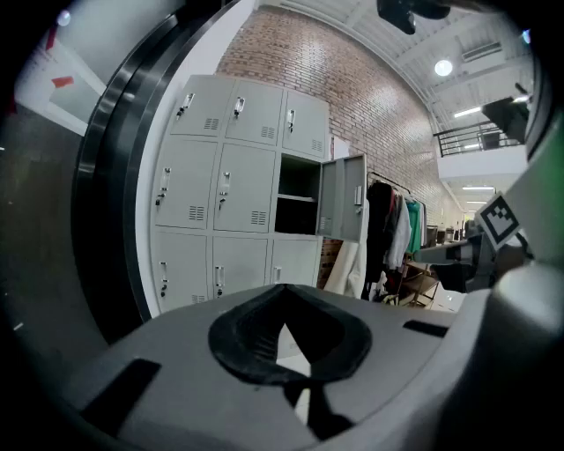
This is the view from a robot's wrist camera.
what's the real distance point (180,148) to point (269,99)
Answer in inches. -> The direct distance between point (180,148) and point (269,99) works out to 21.6 inches.
How far does point (269,99) lie from the point of view of this shot? Answer in inches. -> Looking through the camera, point (269,99) is about 23.6 inches away.
Estimate the camera's range to point (353,208). Answer in inches. -> The z-distance from the camera to point (353,208) is 22.2 inches.
How far does the camera sit from point (180,148)? Answer in inches. -> Point (180,148) is at a depth of 18.6 inches.
how far away is point (304,269) from the camera in this shot
Answer in inches. -> Point (304,269) sits 27.6 inches from the camera.
How far away from the viewer does point (172,252) sit? Answer in inches. -> Along the camera's viewing axis, point (172,252) is 19.1 inches out.
